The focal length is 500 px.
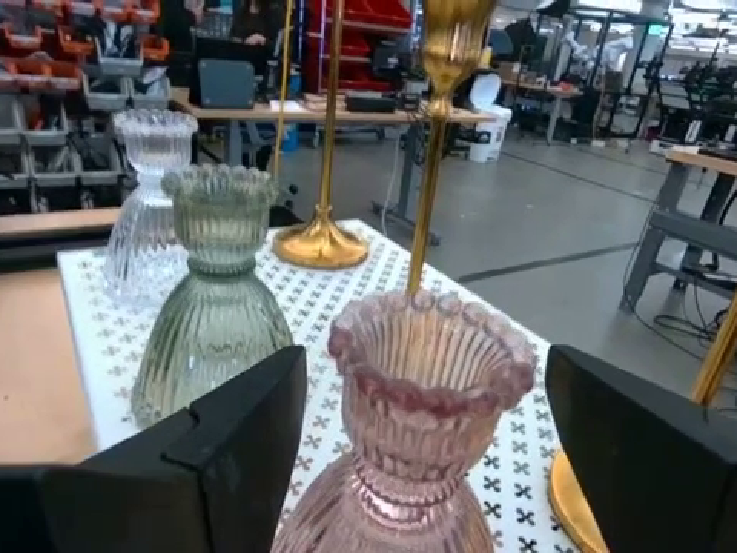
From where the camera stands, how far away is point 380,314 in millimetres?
115

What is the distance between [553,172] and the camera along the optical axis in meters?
5.094

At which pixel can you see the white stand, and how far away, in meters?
(82, 284), 0.271 meters

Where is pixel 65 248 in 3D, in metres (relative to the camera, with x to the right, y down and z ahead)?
(-0.348, -0.033, 0.571)

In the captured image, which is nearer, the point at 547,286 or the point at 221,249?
the point at 221,249

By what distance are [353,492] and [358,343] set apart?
0.032 metres

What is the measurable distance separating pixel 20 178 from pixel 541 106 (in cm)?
557.1

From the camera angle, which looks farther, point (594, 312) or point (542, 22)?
point (542, 22)

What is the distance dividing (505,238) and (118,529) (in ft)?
11.148

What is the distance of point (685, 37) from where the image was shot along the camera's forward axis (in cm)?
511.2

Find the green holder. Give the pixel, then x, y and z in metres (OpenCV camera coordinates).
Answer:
[208, 292], at (-0.057, 0.006, 0.177)

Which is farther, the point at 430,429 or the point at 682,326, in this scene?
the point at 682,326

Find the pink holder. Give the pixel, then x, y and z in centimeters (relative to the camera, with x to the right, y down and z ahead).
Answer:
(427,423), at (1.1, 2.7, 8.9)

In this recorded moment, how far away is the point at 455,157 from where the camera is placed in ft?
16.438

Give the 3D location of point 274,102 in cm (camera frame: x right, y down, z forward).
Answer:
(-43.5, -80.5, 230.3)

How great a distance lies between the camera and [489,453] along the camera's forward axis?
19.1cm

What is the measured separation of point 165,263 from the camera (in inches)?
10.96

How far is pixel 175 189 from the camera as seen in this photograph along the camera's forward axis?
167 millimetres

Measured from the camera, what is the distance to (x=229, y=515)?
2.64 inches

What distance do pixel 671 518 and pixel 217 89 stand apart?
223.3 cm
